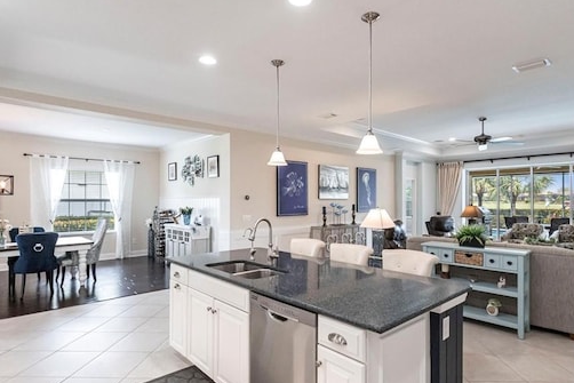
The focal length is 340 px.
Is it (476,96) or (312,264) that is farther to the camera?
(476,96)

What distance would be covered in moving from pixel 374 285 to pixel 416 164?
26.8 feet

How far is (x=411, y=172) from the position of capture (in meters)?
9.47

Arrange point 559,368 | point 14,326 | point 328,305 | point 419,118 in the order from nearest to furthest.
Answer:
point 328,305 → point 559,368 → point 14,326 → point 419,118

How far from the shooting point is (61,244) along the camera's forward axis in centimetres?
543

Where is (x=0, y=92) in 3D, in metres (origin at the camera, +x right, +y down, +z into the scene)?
(-3.04, -1.06, 3.92)

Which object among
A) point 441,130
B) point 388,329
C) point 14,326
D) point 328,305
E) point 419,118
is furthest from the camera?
point 441,130

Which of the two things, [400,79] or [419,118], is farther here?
[419,118]

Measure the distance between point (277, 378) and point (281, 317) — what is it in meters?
0.37

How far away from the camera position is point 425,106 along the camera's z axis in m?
4.82

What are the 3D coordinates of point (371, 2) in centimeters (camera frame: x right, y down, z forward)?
(55, -123, 221)

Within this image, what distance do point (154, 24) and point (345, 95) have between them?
7.80 ft

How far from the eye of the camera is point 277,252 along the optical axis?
3276 millimetres

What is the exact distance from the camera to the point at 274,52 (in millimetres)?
3037

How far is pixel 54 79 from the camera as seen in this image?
3.78 meters

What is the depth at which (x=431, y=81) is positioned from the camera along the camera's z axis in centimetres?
371

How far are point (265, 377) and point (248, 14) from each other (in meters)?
2.38

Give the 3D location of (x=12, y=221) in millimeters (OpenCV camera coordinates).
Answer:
(-5329, 584, 7128)

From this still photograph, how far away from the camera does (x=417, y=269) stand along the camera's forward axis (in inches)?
98.2

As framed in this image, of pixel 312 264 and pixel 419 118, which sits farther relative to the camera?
pixel 419 118

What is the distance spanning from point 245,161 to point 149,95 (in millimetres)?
1954

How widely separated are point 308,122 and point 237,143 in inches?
48.6

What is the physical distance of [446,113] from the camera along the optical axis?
206 inches
